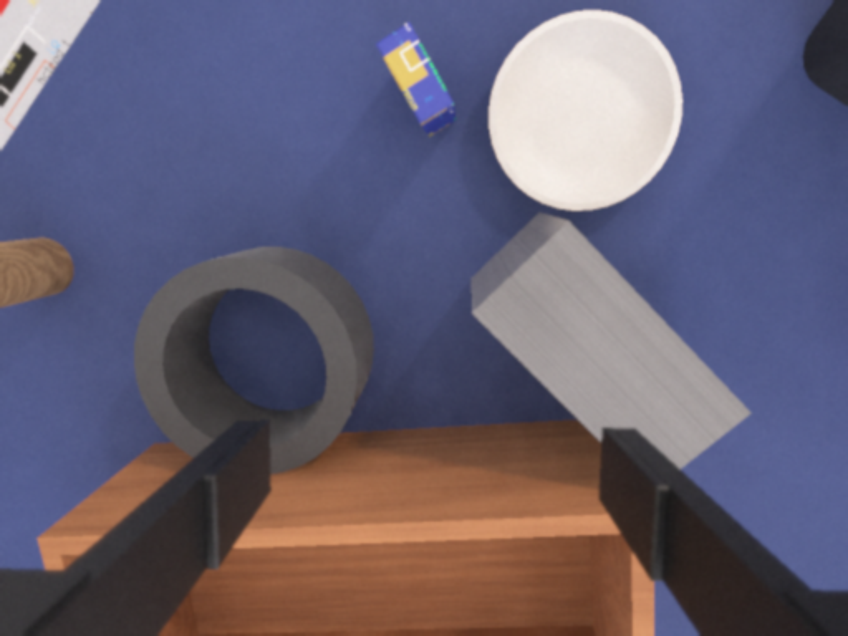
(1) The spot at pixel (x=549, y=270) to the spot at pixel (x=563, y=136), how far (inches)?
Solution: 3.8 inches.
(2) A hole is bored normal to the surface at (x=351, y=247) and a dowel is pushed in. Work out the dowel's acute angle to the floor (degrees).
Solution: 90°.
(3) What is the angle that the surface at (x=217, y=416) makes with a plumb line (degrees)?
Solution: 0°.
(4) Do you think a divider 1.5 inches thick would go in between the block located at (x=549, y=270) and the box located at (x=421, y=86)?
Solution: Yes.
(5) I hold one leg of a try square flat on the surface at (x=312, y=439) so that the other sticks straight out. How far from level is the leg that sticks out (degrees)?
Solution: 89°.
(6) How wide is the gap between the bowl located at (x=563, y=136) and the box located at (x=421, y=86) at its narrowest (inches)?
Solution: 0.6 inches.
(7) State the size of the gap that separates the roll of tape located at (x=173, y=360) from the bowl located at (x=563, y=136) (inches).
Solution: 3.7 inches.
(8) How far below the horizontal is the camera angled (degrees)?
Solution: 77°.
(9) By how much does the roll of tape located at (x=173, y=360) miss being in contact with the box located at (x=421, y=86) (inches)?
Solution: 3.2 inches.
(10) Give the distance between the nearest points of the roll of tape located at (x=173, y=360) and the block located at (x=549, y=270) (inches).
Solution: 2.2 inches.
